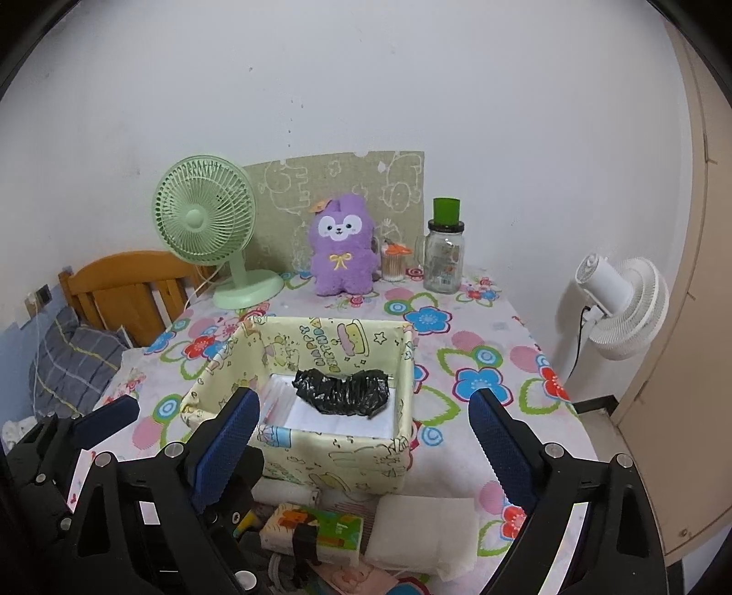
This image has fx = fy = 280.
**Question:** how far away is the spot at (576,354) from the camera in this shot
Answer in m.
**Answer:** I'd say 0.610 metres.

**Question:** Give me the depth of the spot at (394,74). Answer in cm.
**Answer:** Maybe 44.2 centimetres.

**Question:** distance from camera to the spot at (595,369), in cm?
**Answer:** 84.5 centimetres from the camera.

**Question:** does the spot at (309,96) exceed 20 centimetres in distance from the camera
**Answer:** Yep.

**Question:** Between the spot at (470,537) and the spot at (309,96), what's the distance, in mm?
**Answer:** Around 754 millimetres, point to point.

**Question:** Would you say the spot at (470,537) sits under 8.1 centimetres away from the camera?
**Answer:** Nope.

